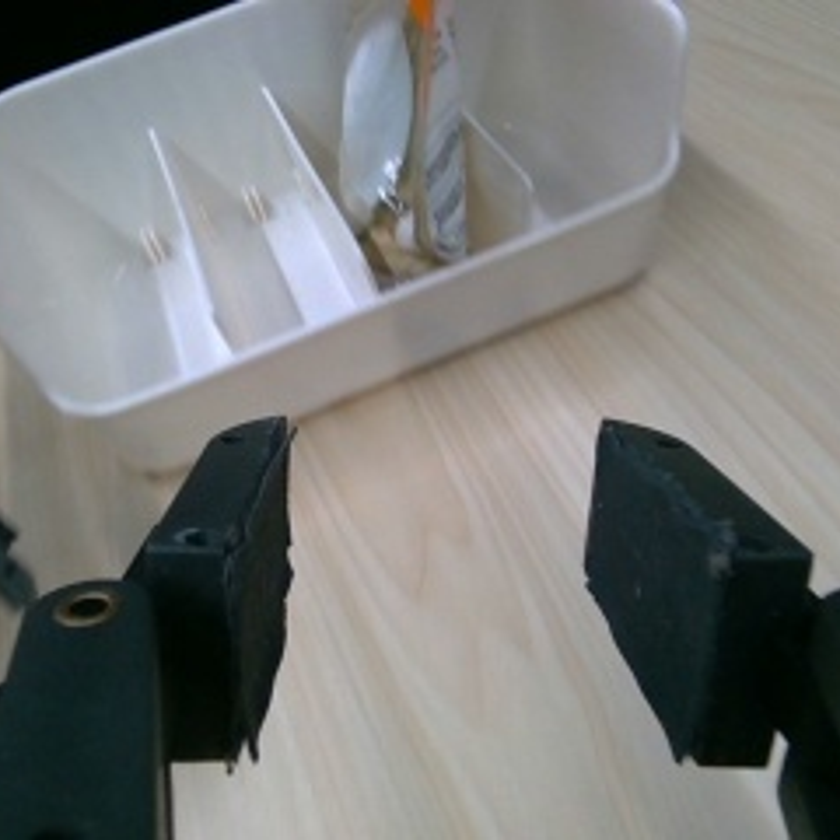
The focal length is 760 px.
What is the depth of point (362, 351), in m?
0.259
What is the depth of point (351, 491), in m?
0.263
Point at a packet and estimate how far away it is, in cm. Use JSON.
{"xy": [400, 176], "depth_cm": 26.1}
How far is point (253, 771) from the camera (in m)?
0.214
